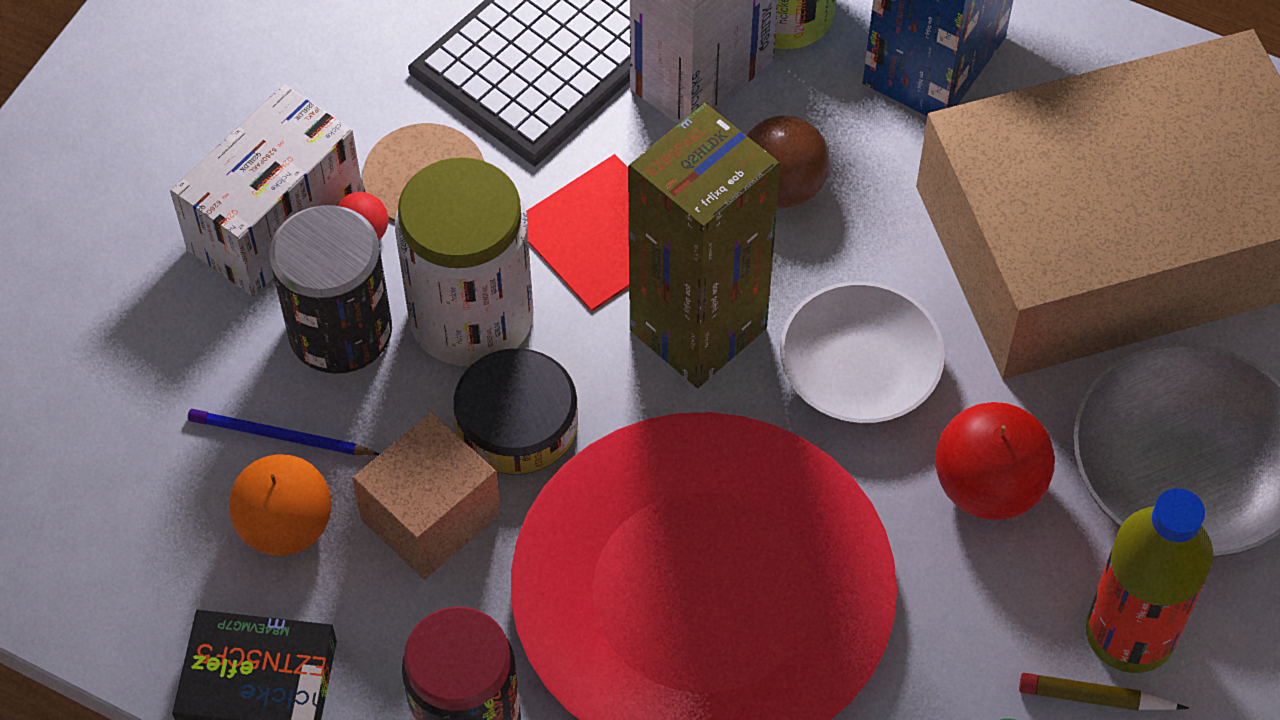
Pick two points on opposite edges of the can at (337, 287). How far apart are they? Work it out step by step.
Actual size ≈ 7.2 cm
Edges: (280, 301), (384, 277)
Size in pixels = √((384 − 280)² + (301 − 277)²) = 107 px
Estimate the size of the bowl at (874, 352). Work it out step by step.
Actual size ≈ 11.4 cm
Edges: (780, 352), (944, 352)
Size in pixels = 944 − 780 = 164 px
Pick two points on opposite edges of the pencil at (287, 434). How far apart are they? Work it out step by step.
Actual size ≈ 13.7 cm
Edges: (188, 414), (379, 453)
Size in pixels = √((379 − 188)² + (453 − 414)²) = 195 px
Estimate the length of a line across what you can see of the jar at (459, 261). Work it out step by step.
Actual size ≈ 8.7 cm
Edges: (400, 266), (529, 256)
Size in pixels = √((529 − 400)² + (266 − 256)²) = 129 px
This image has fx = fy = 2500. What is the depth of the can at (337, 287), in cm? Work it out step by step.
Depth = focal length × actual size ÷ size in pixels = 2500 × 7.2 ÷ 107 = 168.2 cm
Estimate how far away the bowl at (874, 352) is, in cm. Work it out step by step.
Depth = focal length × actual size ÷ size in pixels = 2500 × 11.4 ÷ 164 = 173.8 cm
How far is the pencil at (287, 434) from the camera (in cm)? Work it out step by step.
Depth = focal length × actual size ÷ size in pixels = 2500 × 13.7 ÷ 195 = 175.6 cm
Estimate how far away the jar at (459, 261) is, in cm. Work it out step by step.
Depth = focal length × actual size ÷ size in pixels = 2500 × 8.7 ÷ 129 = 168.6 cm
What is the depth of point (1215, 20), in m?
2.876
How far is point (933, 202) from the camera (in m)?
1.809
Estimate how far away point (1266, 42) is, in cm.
286.0
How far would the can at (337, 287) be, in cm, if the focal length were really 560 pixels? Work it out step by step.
Depth = focal length × actual size ÷ size in pixels = 560 × 7.2 ÷ 107 = 37.7 cm
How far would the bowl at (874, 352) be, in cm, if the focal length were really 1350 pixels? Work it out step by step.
Depth = focal length × actual size ÷ size in pixels = 1350 × 11.4 ÷ 164 = 93.8 cm
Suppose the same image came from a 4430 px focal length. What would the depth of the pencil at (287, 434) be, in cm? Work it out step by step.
Depth = focal length × actual size ÷ size in pixels = 4430 × 13.7 ÷ 195 = 311.2 cm
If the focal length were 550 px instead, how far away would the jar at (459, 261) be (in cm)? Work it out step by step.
Depth = focal length × actual size ÷ size in pixels = 550 × 8.7 ÷ 129 = 37.1 cm
